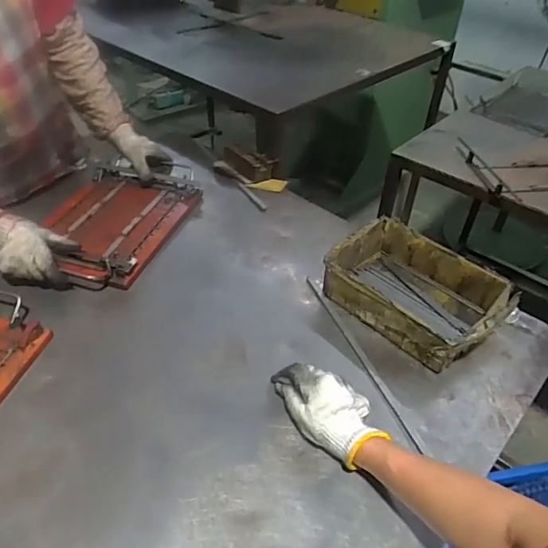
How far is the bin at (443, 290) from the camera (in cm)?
72.8
